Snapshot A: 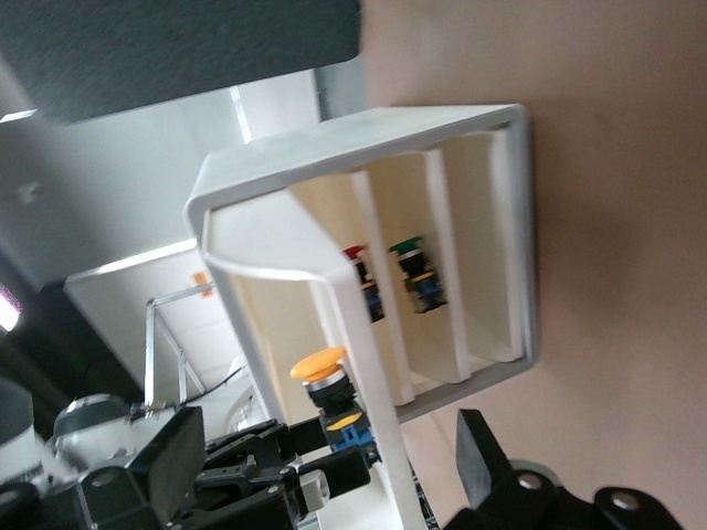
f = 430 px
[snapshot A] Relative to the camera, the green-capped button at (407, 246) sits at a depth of 443 millimeters.
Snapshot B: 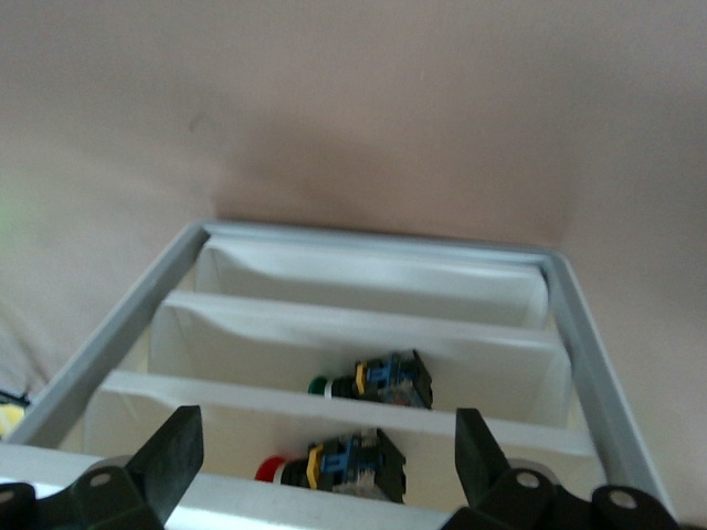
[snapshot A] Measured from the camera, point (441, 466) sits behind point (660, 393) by 727 millimeters.
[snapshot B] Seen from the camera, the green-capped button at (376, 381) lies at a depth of 268 millimeters.
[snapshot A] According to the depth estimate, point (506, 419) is 601 millimeters from the camera.
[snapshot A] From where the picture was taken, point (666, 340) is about 299 millimeters away.
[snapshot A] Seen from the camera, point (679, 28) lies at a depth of 232 millimeters.
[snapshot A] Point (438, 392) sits 459 millimeters from the camera.
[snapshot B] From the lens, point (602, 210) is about 286 millimeters away.
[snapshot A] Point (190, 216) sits 311 millimeters from the camera.
